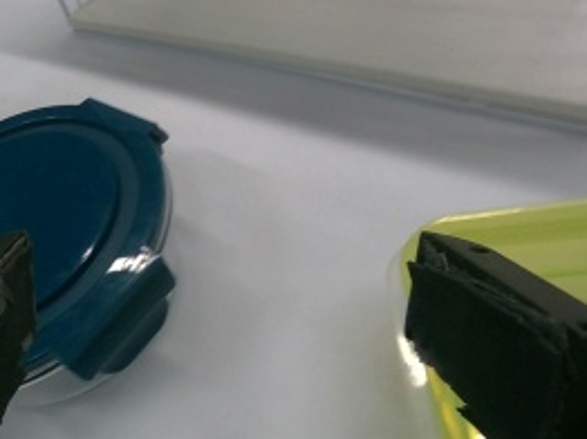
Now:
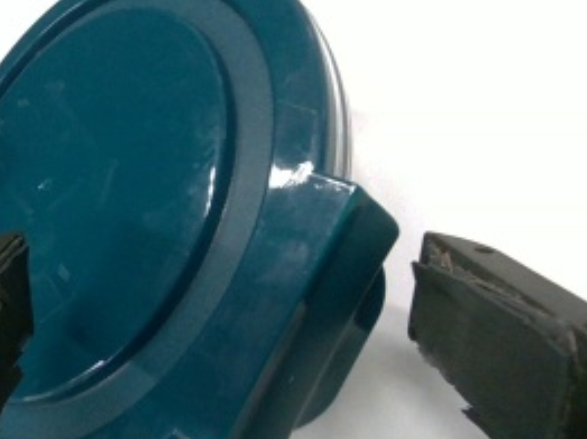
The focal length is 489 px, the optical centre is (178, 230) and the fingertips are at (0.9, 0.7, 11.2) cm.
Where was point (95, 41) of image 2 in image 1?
[42, 146]
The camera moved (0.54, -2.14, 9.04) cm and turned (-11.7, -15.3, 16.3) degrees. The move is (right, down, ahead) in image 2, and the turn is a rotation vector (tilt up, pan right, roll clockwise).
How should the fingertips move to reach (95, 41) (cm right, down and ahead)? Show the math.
Match in image 1: (42, 146)
Lens distortion: small
Without the rotation = (42, 146) rotated by (11.7, 15.3, -16.3) degrees = (139, 69)
Shift in x = 139 - 95 = 44 px
Pixels from centre = 139 - 178 = -39 px
Depth = (focal length * move right - pixels from centre * move ahead) / shift = (489 * 0.54 - (-39) * 9.04) / 44 = (264.06 - (-352.56)) / 44 = 616.62 / 44 = 14.0 cm
Right of the camera = (x - centre x) * depth / focal length = (95 - 178) * 14.0 / 489 = -2.4 cm
Down from the camera = (y - centre y) * depth / focal length = (41 - 230) * 14.0 / 489 = -5.4 cm
Offset = (right, down, depth) - fingertips = (-2.4, -5.4, 14.0) - (0.9, 0.7, 11.2) = (-3.3, -6.1, 2.8) cm
If I closed now, would that point be between the fingertips? no
